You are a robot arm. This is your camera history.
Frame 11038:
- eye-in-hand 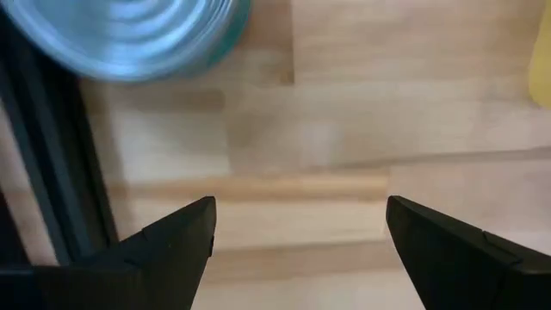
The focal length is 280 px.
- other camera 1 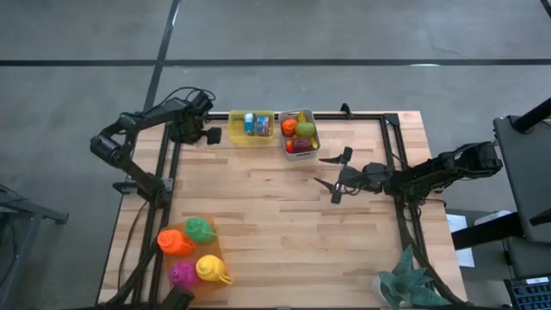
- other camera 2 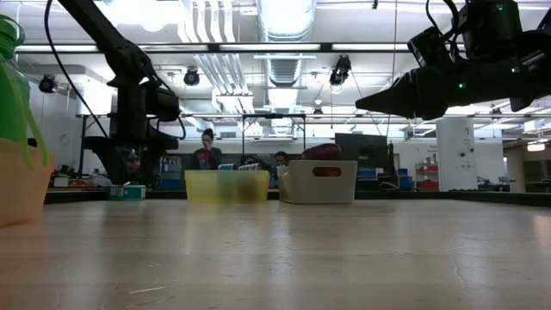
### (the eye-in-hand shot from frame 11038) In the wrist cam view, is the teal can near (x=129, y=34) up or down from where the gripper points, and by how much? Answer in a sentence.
To bring the jaws onto the teal can near (x=129, y=34) vertically in the wrist view, the gripper should travel 6.2 centimetres up.

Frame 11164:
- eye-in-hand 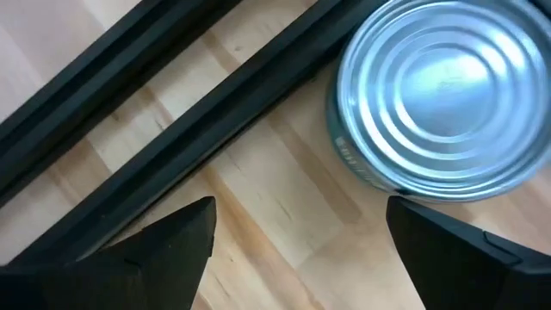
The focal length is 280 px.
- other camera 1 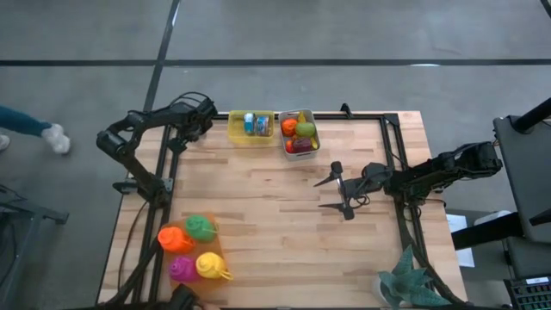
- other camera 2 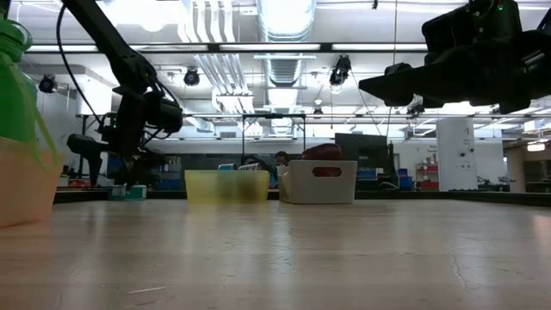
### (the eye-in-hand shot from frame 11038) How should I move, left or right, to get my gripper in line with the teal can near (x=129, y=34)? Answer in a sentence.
To line up with the teal can near (x=129, y=34), the gripper must shift left.

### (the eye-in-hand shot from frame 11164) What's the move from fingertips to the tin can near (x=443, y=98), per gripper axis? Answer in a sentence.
The three-part move needed to put the fingertips on the tin can near (x=443, y=98) is 5.0 centimetres to the right, 4.1 centimetres up and 0.5 centimetres forward.

